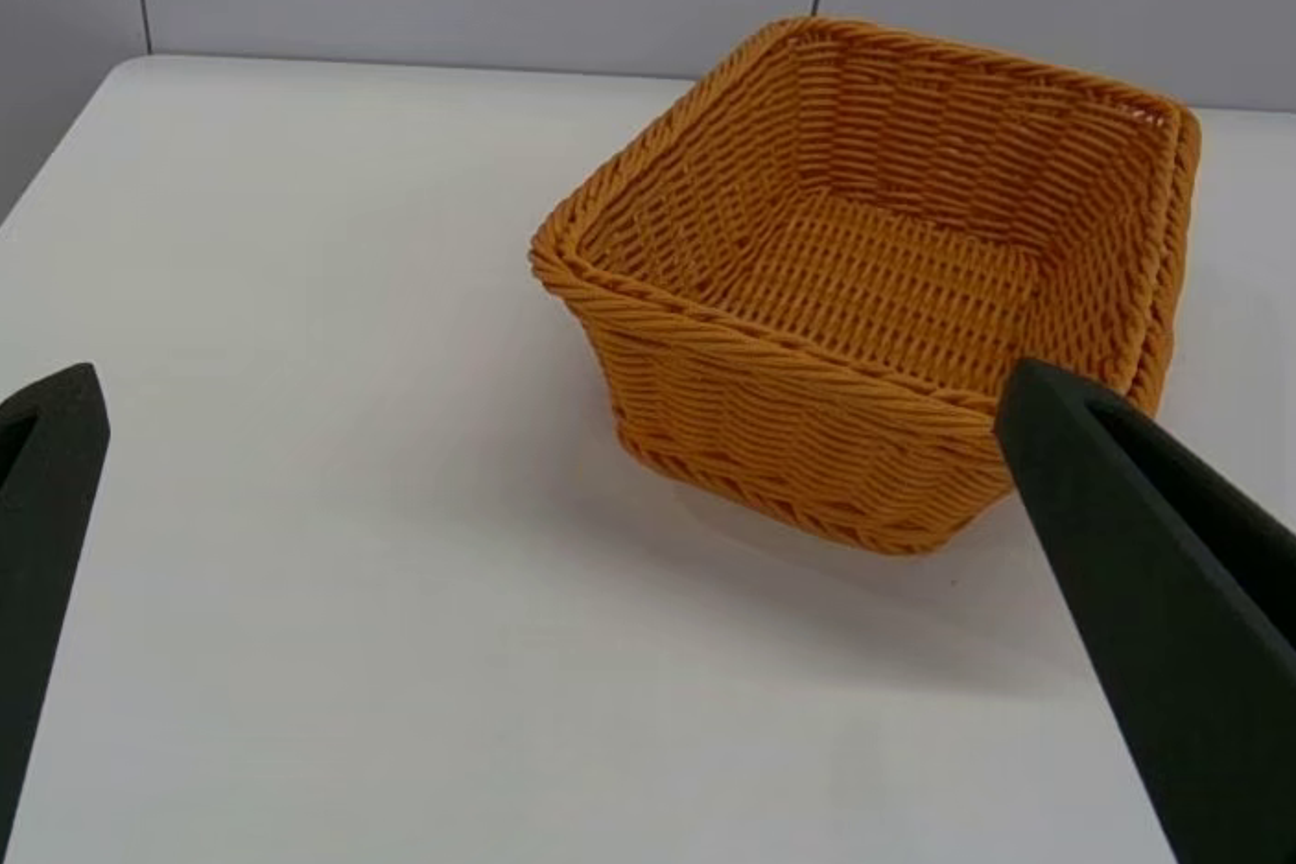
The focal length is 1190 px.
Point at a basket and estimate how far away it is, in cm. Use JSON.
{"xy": [885, 218], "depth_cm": 59.3}
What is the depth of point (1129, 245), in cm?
44.7
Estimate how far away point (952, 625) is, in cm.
39.1
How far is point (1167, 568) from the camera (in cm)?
9.2
